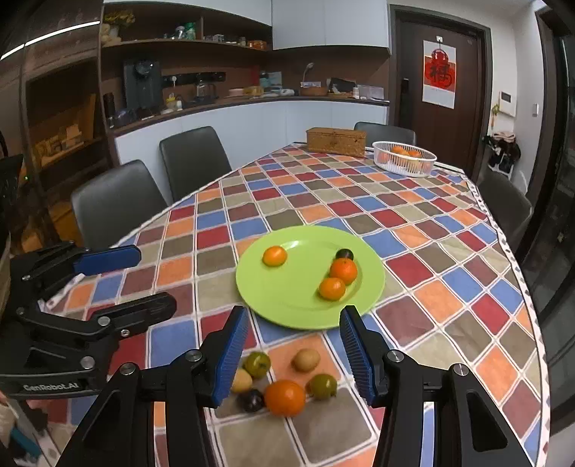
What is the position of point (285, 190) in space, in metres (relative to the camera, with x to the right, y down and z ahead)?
(-0.005, -0.118, 0.632)

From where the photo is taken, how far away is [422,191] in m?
0.628

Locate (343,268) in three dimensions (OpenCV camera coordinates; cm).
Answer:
(7.8, 4.8, 31.5)

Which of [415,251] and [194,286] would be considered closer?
[194,286]

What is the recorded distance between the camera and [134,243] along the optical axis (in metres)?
0.454

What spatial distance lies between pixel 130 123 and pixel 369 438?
126.0 centimetres

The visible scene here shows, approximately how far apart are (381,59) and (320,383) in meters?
2.319

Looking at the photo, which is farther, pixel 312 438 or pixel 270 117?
pixel 270 117

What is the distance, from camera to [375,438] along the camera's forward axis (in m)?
0.150

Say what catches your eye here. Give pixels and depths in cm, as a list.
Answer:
- green plate [291,309]: 28.5 cm

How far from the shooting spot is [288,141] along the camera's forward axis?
2078 mm

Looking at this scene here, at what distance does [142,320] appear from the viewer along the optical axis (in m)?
0.104

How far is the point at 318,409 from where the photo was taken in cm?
18.6

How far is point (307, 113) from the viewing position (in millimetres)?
1881

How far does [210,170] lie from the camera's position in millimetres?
1167

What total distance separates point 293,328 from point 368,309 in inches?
3.76

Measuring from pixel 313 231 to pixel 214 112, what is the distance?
1191mm
